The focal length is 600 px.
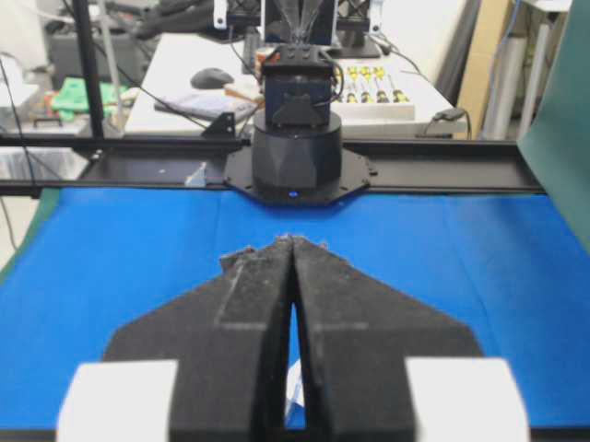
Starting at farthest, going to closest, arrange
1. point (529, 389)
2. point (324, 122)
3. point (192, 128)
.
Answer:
point (192, 128), point (324, 122), point (529, 389)

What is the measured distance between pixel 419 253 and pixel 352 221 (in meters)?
0.09

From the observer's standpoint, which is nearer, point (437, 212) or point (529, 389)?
point (529, 389)

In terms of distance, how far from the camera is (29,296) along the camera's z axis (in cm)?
57.1

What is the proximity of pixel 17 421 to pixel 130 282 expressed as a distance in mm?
181

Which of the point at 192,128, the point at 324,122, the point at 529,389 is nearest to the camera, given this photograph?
the point at 529,389

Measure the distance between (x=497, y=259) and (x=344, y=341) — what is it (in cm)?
61.3

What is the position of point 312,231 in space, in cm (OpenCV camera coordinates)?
(2.3, 0.2, 67.3)

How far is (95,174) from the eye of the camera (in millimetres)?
799

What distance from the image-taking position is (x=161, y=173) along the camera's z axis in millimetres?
807

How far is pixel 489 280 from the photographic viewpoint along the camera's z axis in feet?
2.04

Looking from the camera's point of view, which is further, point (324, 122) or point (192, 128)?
point (192, 128)

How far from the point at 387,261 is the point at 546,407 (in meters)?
0.22

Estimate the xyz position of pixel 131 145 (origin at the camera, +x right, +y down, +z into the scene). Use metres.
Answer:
(-0.233, -0.123, 0.872)

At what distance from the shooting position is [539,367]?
0.52m

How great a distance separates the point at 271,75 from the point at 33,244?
318 millimetres

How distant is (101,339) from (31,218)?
26.3 centimetres

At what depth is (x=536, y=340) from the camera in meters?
0.55

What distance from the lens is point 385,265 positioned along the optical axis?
2.074 feet

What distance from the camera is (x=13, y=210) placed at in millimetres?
744

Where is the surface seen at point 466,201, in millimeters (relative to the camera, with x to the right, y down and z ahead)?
(221, -36, 752)

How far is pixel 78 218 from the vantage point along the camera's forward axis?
0.70 meters
